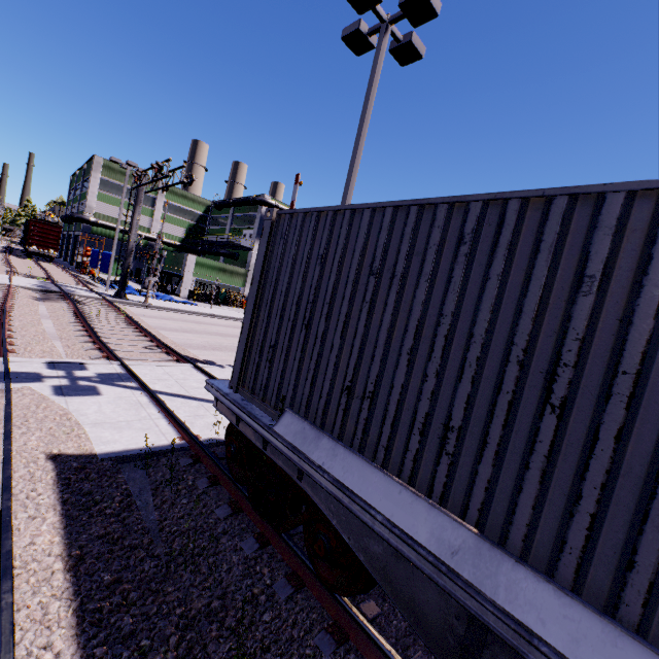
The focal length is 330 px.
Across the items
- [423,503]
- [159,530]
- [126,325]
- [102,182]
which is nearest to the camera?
[423,503]

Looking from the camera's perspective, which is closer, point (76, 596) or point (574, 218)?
point (574, 218)

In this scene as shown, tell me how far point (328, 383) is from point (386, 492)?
1183mm

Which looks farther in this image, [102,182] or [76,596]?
[102,182]

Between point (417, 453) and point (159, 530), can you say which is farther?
point (159, 530)

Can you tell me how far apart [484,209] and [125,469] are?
5.88 metres

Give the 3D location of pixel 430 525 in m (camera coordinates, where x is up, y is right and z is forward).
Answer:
(-1.44, 0.74, 2.42)

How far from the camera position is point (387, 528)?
254 cm

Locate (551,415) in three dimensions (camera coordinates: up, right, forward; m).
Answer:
(-0.54, 1.39, 2.06)

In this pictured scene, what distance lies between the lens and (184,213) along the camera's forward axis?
51.9 metres

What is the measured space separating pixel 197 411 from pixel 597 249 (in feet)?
24.6

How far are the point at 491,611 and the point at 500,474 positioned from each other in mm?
782

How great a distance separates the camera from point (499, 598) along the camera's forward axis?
200 centimetres

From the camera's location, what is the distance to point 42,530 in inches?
134

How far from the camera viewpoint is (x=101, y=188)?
1740 inches

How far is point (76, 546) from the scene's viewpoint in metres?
3.35

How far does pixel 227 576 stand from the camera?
3545 mm

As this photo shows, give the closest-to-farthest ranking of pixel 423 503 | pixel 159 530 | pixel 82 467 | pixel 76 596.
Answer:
pixel 423 503, pixel 76 596, pixel 159 530, pixel 82 467

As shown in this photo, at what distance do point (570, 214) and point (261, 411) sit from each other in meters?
3.71

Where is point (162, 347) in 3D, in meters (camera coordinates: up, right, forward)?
(-0.69, -6.43, 12.66)

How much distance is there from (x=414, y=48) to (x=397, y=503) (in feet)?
33.5

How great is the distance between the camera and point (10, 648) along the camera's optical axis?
2301 millimetres

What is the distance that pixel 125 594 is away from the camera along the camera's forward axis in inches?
120
